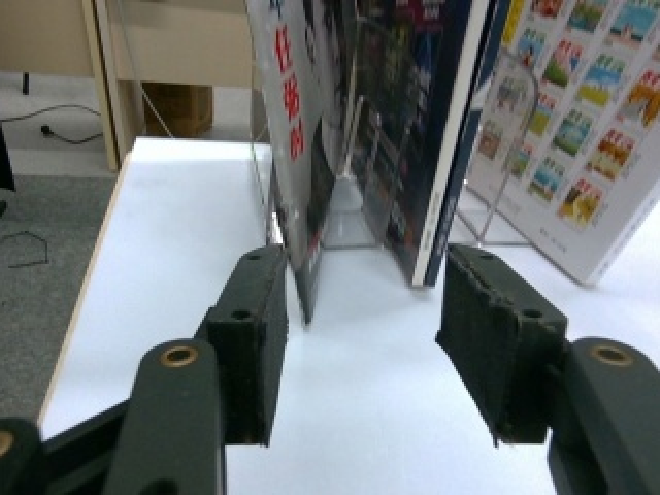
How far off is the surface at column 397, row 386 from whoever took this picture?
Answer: 226mm
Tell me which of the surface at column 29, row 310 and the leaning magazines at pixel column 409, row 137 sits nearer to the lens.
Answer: the leaning magazines at pixel column 409, row 137
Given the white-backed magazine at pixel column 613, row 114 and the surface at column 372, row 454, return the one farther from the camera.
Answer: the white-backed magazine at pixel column 613, row 114
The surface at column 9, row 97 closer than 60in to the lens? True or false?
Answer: false
